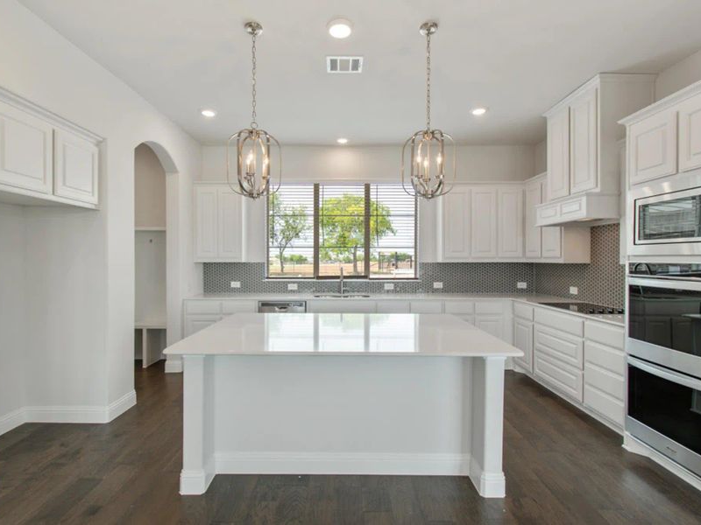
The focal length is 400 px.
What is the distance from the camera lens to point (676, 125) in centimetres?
250

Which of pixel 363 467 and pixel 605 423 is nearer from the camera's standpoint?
pixel 363 467

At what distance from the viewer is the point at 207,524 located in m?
2.00

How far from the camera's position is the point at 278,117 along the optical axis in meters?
4.27

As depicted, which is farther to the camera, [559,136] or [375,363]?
[559,136]

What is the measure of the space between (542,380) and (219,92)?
14.2 feet

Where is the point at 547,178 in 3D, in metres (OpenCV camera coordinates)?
(2.05, -0.87, 4.22)

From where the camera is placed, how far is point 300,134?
4.86 meters

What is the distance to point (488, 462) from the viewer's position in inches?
89.4

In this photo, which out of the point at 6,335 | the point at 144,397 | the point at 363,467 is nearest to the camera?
the point at 363,467

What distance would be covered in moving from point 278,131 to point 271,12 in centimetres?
227

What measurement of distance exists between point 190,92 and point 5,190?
184 cm

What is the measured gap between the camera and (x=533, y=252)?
486 centimetres

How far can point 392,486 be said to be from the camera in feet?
7.78

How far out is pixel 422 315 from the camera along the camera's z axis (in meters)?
3.37

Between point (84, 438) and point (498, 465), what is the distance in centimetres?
290

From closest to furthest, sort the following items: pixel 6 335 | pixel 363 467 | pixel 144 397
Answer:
pixel 363 467
pixel 6 335
pixel 144 397

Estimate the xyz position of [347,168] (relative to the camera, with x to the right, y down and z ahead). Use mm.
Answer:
(-45, -1268, 5387)

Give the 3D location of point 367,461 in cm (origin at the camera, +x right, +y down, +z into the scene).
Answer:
(11, 125, 251)

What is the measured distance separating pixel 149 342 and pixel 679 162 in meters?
5.40

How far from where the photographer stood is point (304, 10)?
248 cm

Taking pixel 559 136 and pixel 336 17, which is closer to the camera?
pixel 336 17

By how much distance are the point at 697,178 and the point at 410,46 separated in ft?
6.47
